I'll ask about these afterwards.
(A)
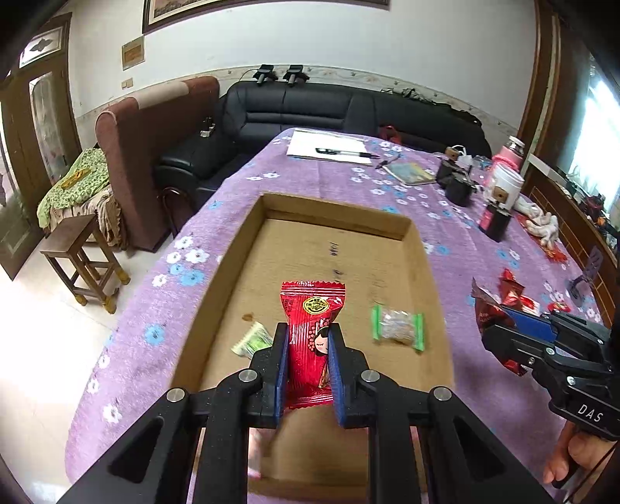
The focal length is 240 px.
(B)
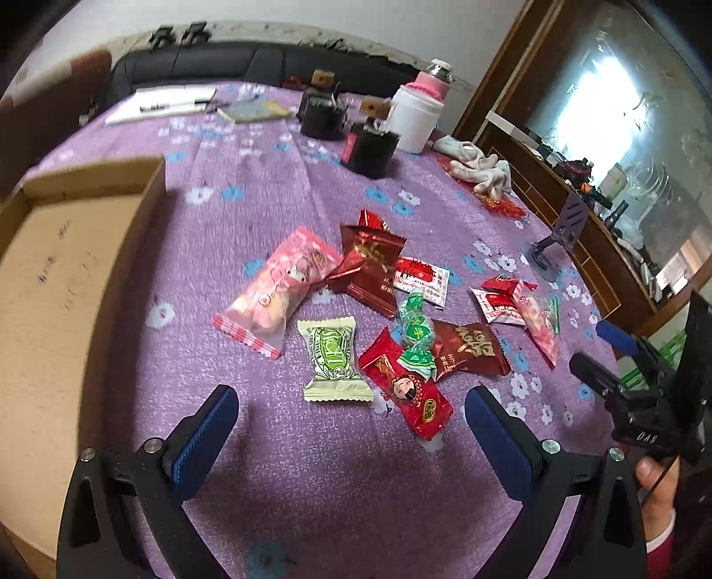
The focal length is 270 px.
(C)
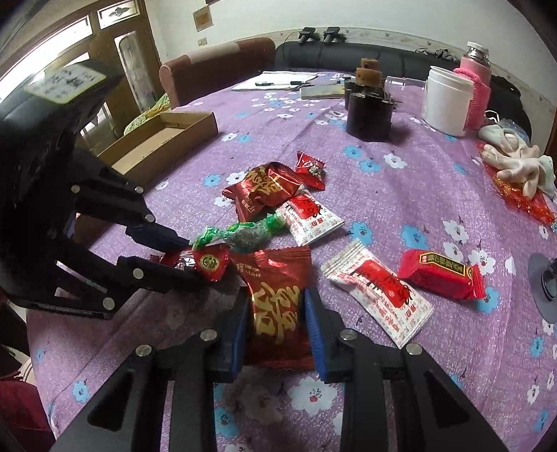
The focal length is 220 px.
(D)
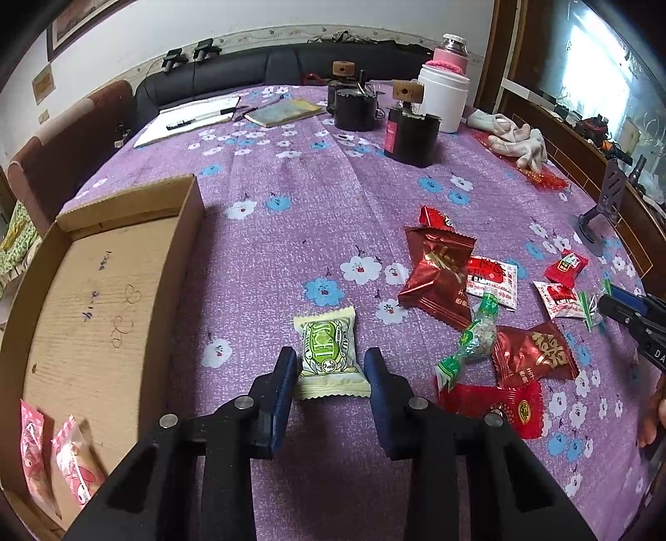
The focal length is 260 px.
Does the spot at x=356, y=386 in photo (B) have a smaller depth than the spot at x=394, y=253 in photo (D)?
yes

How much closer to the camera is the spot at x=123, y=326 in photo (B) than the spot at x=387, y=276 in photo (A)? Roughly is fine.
14 cm

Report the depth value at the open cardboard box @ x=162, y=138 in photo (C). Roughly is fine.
36 cm

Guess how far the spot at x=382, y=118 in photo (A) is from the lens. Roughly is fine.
118 cm

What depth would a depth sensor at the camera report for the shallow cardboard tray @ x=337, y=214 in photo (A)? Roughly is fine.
30 cm

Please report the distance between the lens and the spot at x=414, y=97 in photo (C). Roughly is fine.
29 cm

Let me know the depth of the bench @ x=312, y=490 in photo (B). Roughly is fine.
11 cm

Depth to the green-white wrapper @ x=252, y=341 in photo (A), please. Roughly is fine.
19 cm

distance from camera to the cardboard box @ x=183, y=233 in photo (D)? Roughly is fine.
15 cm

